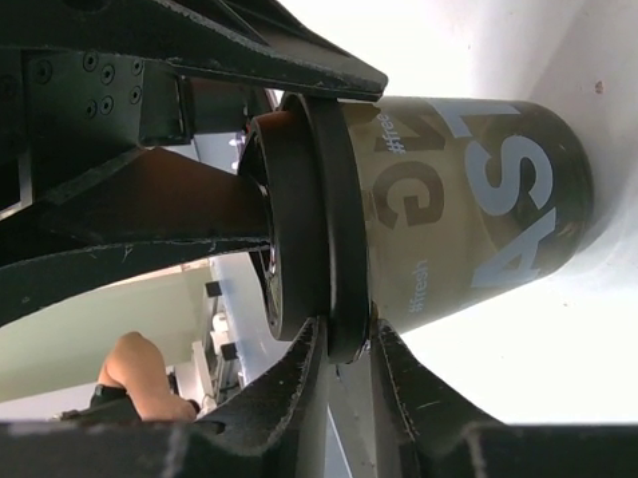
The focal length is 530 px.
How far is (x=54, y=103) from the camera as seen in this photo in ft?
0.499

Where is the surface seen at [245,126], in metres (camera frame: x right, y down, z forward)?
(-0.076, -0.116, 0.558)

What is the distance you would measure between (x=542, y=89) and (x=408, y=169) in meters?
0.084

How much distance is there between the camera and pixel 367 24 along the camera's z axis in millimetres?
317

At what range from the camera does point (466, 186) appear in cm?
15.3

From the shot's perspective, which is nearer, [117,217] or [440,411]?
[440,411]

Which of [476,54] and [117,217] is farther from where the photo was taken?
[476,54]

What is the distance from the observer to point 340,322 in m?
0.141

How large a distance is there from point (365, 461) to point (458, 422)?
0.369 meters

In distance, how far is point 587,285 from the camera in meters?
0.185

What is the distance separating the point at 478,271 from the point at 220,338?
0.869 m

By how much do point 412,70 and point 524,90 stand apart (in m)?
0.086

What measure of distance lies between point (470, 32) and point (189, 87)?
353 millimetres

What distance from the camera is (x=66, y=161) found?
0.164 m

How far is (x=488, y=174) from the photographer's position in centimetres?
15.7

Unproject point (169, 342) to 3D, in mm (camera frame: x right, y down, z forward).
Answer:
(-629, 436, 2230)

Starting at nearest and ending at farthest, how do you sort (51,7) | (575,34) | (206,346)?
(51,7)
(575,34)
(206,346)

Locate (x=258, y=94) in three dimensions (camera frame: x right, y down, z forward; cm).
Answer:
(-5.9, -14.3, 53.5)

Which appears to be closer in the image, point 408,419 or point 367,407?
point 408,419

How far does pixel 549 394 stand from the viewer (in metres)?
0.211

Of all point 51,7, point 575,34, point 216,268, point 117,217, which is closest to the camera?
point 51,7

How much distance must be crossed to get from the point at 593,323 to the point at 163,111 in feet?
1.413

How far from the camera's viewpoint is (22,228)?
0.450 feet
